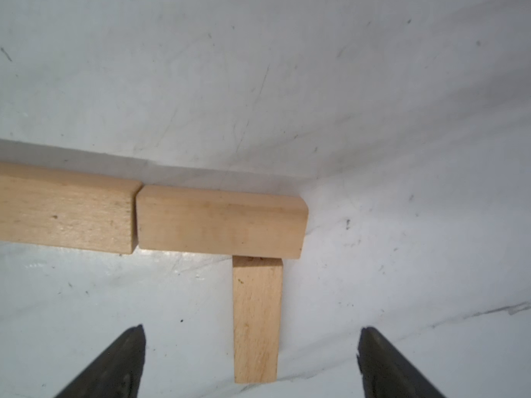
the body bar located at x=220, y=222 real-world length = 7.5cm
